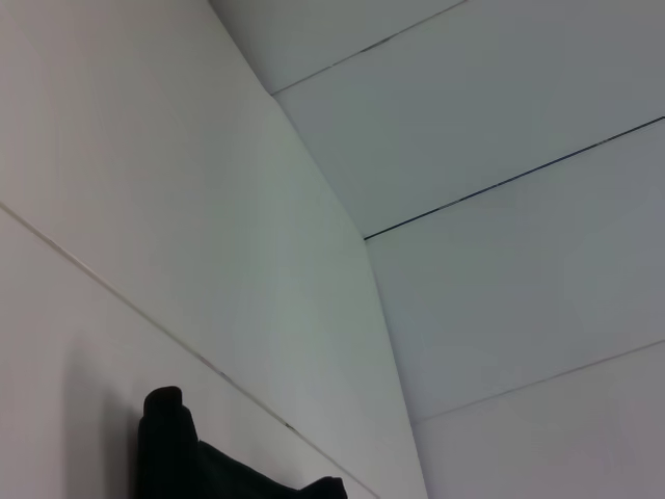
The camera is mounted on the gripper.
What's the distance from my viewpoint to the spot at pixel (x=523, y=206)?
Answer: ~1171 mm.
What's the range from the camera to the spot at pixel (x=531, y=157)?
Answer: ~1173 mm.
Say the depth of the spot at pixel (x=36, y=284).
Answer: ~327 mm.
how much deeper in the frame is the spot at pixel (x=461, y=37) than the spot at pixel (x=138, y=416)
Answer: ~609 mm.
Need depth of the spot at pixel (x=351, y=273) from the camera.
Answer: ~1037 mm.
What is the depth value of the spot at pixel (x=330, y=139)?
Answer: ~1073 mm.
